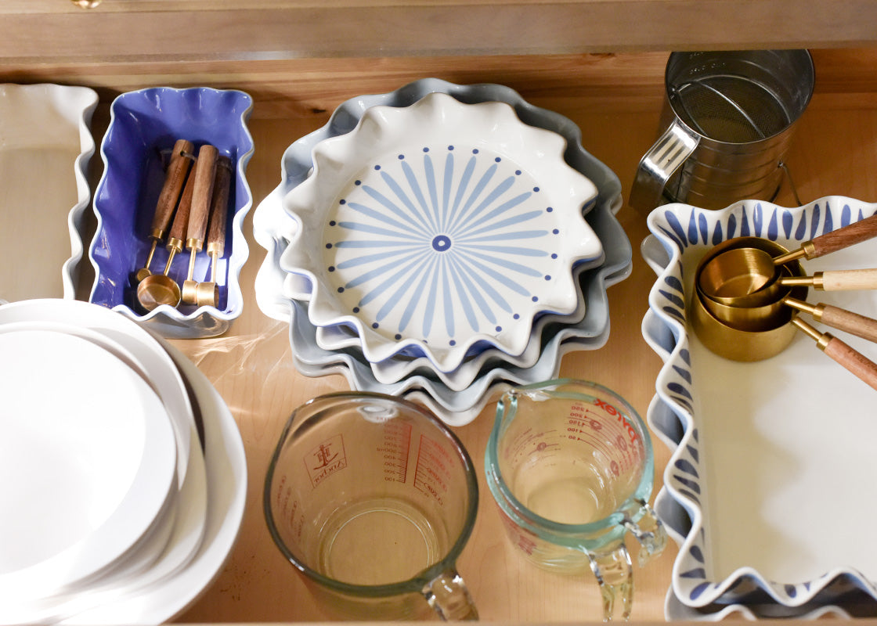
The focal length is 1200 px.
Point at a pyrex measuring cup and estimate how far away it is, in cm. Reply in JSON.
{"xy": [575, 481], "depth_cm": 93.1}
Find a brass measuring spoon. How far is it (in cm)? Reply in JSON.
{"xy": [198, 214], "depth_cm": 101.0}
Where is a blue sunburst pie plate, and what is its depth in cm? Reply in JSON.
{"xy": [440, 230], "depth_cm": 98.5}
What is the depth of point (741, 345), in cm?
92.3
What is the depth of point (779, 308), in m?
0.910
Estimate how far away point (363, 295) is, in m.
0.958
